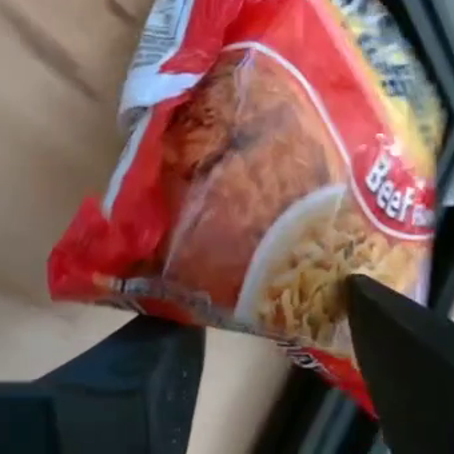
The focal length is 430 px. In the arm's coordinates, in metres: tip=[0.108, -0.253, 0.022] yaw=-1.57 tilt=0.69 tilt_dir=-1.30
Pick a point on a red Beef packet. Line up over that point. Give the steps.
Red Beef packet: pixel (258, 174)
Where the gripper would land: (284, 290)
Gap right in the image ≈ -0.015 m
Gap up in the image ≈ 0.030 m
Image right, in the arm's axes = (cos(yaw), sin(yaw)) = (cos(-1.57), sin(-1.57)) = (0.001, -1.000)
Image up, in the arm's axes = (-sin(yaw), cos(yaw)) = (1.000, 0.001)
Move = gap right × image right + gap up × image up = -0.015 × (0.001, -1.000) + 0.030 × (1.000, 0.001) = (0.030, 0.015) m
New position = tip + move = (0.108, -0.253) + (0.030, 0.015) = (0.138, -0.238) m
Distance to move = √(0.030² + 0.015²) = 0.034 m
Lined up already (within 0.02 m)? 0.034 ≥ 0.02, so no
